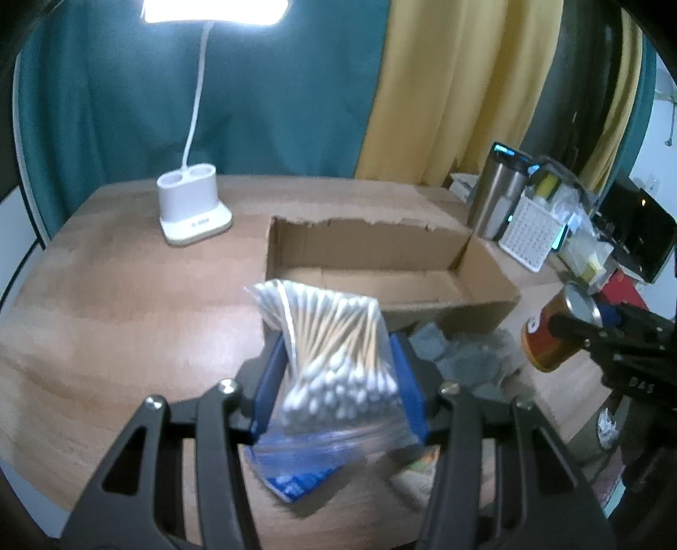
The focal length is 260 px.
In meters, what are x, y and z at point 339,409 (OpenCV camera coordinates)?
(0.000, 0.051, 0.088)

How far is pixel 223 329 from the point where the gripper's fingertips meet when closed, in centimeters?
14.7

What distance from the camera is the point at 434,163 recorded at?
21.54 inches

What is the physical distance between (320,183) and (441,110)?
0.299 m

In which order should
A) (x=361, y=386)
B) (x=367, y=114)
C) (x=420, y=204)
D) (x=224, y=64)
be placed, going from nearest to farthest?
1. (x=361, y=386)
2. (x=224, y=64)
3. (x=367, y=114)
4. (x=420, y=204)

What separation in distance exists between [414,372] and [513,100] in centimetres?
68.1

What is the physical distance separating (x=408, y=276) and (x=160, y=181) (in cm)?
36.1

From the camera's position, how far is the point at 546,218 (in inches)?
12.96

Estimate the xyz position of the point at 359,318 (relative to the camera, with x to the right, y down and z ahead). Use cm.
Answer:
(1.0, 2.1, 12.4)

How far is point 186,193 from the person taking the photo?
0.978 feet

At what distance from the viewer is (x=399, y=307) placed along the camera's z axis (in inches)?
7.53

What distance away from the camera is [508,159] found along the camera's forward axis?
347mm

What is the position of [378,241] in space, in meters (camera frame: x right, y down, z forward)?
(0.046, -0.038, 0.295)

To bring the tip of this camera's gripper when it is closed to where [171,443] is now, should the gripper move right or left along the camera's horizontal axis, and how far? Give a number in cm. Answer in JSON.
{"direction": "left", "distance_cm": 5.0}

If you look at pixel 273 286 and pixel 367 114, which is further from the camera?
pixel 367 114

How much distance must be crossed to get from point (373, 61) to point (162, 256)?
0.470 metres

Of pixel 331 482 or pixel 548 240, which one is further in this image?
pixel 548 240

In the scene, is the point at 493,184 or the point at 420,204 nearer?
the point at 493,184

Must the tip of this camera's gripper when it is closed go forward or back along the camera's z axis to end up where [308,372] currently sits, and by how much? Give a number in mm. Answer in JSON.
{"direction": "back", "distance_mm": 40}

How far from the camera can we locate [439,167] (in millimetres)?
563

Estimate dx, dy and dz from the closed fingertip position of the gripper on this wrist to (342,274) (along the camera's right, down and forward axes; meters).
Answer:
(0.006, -0.035, 0.174)

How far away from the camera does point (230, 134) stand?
411 mm

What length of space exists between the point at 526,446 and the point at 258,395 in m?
0.082

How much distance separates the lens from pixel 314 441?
0.272 feet

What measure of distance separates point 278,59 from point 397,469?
22.21 inches

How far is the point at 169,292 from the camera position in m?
0.242

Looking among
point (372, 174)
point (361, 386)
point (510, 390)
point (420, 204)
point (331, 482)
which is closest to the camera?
point (361, 386)
